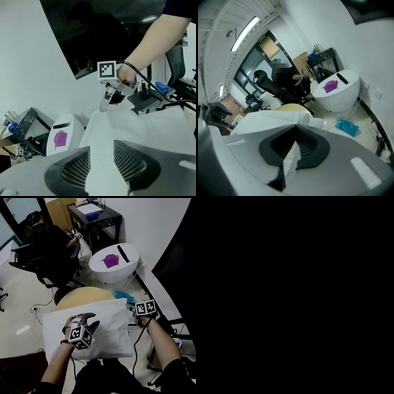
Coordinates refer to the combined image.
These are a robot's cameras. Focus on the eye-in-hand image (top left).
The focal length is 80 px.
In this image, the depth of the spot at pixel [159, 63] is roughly 91.9 cm.
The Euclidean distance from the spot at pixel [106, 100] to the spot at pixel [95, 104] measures 82.7 cm.
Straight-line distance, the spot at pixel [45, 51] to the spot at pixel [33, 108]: 80.0 cm.
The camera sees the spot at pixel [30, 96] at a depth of 88.6 cm.
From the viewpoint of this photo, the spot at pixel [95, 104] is 110.5 cm away.
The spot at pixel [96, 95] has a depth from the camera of 103.3 cm.
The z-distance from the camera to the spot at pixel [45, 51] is 69.2 cm.
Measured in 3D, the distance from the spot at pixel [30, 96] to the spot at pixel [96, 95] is 90.7 cm.
